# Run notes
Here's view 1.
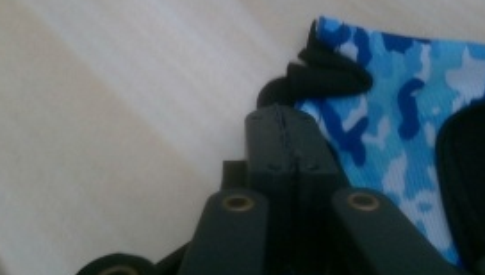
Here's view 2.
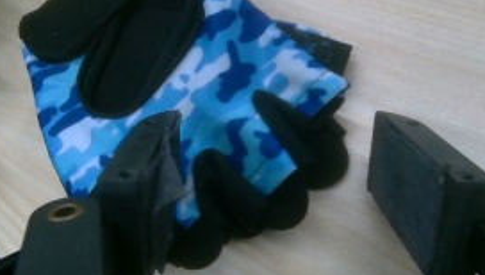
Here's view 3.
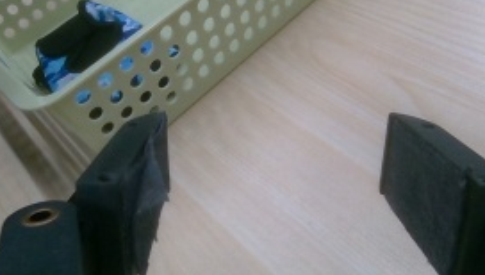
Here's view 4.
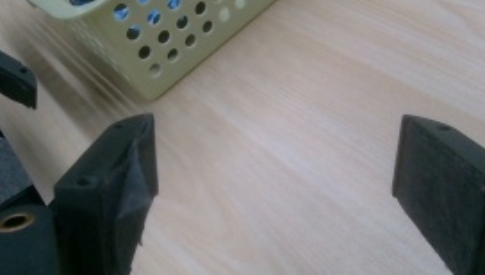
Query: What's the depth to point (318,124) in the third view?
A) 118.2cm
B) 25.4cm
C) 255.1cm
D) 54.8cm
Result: B)
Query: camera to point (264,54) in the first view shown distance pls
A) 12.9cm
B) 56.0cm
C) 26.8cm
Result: A)
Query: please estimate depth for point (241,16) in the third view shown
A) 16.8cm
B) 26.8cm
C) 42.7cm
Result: B)
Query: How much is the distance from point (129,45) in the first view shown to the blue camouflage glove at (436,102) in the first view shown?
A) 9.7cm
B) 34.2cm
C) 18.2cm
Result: A)
